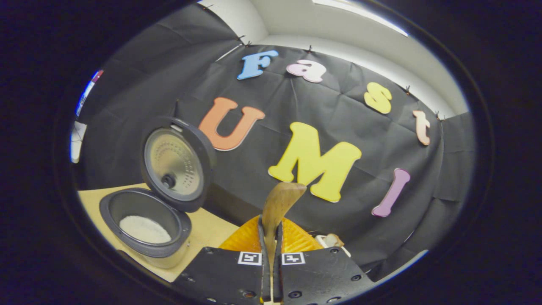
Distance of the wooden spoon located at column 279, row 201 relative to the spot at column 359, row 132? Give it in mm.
The distance is about 686 millimetres.

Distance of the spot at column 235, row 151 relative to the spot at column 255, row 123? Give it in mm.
The distance is about 196 millimetres.

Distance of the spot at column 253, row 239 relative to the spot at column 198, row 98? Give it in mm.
The distance is about 991 millimetres.

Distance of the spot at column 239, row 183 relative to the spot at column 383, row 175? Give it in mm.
The distance is about 714 millimetres.

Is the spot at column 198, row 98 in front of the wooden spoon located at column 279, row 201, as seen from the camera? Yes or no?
no

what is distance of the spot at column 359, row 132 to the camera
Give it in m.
Looks like 0.576 metres.

